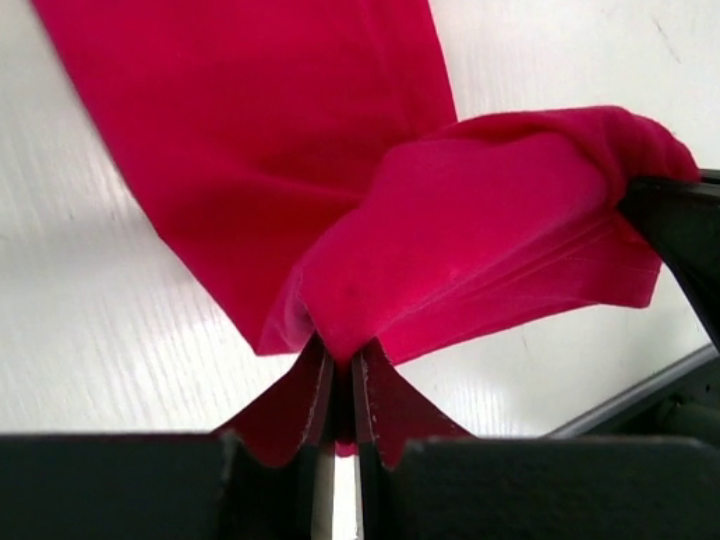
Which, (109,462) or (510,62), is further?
(510,62)

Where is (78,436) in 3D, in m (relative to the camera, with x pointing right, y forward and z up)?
(-0.018, 0.034, -0.011)

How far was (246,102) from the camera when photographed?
0.793 feet

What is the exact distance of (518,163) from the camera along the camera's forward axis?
0.16m

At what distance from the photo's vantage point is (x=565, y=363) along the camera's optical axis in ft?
1.25

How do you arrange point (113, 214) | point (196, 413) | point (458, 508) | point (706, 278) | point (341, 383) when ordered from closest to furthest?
point (458, 508) < point (341, 383) < point (706, 278) < point (113, 214) < point (196, 413)

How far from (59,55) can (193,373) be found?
14.1 centimetres

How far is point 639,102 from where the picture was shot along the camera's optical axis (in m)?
0.37

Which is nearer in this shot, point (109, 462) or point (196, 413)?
point (109, 462)

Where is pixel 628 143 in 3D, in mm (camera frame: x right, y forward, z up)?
(82, 169, 39)

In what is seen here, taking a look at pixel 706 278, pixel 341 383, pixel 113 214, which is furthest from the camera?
pixel 113 214

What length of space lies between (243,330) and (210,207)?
0.193ft

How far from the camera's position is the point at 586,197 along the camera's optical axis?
0.539ft

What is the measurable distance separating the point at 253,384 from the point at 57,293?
0.315ft

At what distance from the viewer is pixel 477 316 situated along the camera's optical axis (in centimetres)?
18.0

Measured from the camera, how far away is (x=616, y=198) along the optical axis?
0.17 m

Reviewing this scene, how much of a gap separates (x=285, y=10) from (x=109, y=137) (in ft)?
0.31

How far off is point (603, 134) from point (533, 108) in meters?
0.17

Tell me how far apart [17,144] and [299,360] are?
0.515ft

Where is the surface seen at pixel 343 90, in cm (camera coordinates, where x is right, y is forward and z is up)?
(-0.9, 26.3, 8.6)

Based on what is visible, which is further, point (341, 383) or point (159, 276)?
point (159, 276)

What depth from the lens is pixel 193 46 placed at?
0.738ft

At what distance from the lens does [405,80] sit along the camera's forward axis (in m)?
0.28
